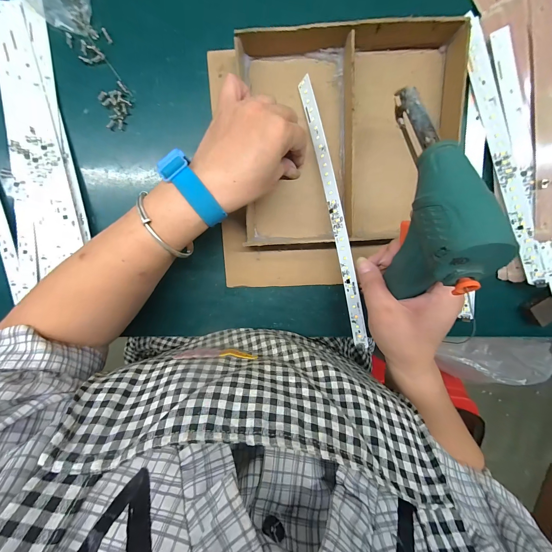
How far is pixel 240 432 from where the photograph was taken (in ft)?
0.506

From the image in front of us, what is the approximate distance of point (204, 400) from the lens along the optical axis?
165mm

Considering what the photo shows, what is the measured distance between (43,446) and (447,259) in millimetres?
249

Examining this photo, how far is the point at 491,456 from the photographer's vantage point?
1224mm

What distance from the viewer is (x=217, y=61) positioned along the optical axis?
0.271 m

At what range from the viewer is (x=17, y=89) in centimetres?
27.1

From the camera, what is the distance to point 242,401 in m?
0.172

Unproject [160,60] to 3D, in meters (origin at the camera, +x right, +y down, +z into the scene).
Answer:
(-0.127, -0.238, 0.278)

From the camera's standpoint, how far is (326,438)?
0.164m

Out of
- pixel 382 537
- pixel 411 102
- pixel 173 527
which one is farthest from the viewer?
pixel 411 102

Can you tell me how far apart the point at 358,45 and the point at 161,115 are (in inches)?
9.04

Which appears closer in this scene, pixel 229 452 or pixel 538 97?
pixel 229 452

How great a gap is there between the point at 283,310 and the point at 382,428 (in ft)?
0.552

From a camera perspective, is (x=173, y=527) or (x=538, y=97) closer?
(x=173, y=527)

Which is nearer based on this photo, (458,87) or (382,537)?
(382,537)

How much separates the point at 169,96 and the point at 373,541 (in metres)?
0.409

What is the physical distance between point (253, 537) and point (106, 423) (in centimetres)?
11.2

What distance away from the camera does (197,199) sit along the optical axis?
0.668 ft

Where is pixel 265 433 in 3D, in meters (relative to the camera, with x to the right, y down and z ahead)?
(-0.006, 0.098, 0.156)

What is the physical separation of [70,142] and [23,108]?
52mm

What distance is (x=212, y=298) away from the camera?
0.320 metres

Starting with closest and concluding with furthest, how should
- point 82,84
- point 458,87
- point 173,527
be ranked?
point 173,527 < point 458,87 < point 82,84

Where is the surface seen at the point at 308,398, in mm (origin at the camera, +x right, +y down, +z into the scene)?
(24, 91, 186)
